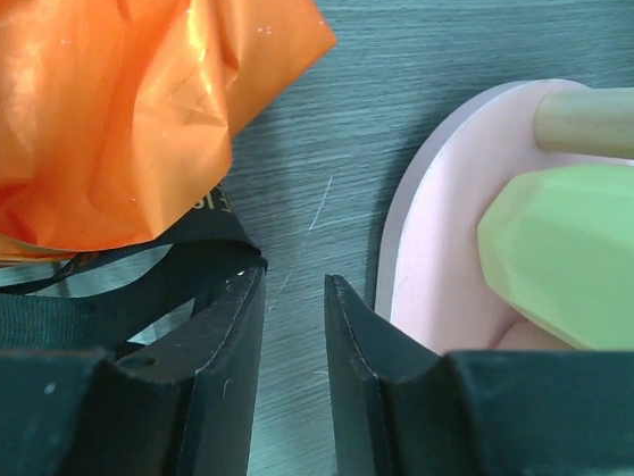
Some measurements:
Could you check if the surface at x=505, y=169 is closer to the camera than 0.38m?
Yes

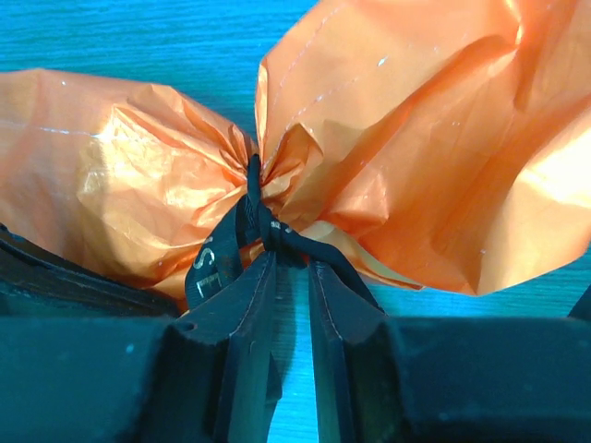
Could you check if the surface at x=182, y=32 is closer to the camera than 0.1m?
No

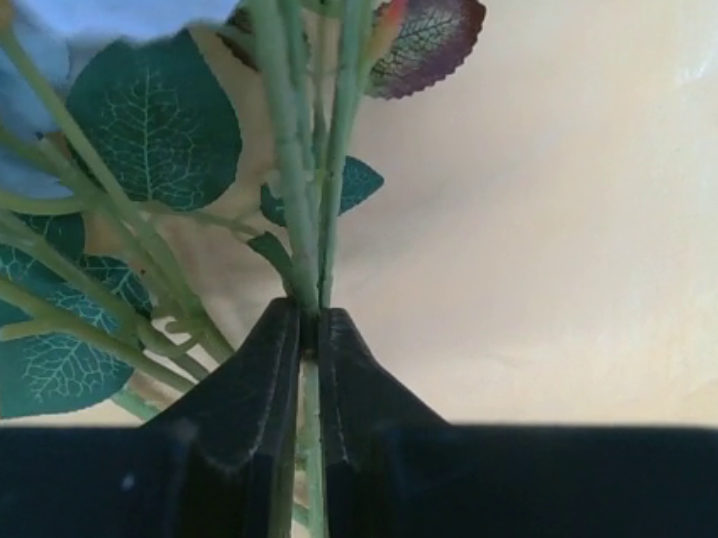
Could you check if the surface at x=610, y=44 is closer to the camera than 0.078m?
No

